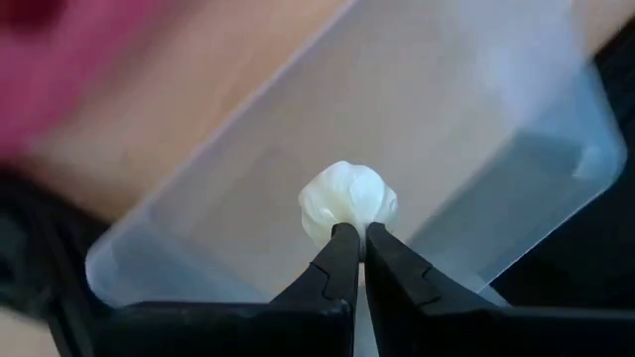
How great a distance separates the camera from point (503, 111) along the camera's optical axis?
0.827ft

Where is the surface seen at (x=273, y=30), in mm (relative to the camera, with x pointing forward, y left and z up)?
(194, 28, 92)

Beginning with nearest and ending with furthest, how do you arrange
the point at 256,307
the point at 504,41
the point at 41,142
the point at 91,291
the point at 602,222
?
the point at 256,307 → the point at 91,291 → the point at 41,142 → the point at 504,41 → the point at 602,222

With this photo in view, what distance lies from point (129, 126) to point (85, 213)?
0.066m

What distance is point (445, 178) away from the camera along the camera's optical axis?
26.3 cm

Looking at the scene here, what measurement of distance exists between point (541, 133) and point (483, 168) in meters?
0.056

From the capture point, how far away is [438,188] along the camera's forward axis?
0.870ft

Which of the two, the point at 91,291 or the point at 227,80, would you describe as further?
the point at 227,80

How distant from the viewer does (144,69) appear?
0.613ft

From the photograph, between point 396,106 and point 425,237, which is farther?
point 425,237

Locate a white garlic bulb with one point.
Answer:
(346, 196)

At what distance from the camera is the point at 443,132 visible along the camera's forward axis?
247mm

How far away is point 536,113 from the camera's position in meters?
0.259

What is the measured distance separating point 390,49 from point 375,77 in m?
0.021

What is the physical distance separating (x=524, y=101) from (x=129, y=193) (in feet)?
0.985

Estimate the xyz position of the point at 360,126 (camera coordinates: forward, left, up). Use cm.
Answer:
(23.0, -2.9, 3.9)

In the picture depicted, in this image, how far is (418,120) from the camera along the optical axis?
0.782ft

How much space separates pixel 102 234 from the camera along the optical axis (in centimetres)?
20.3
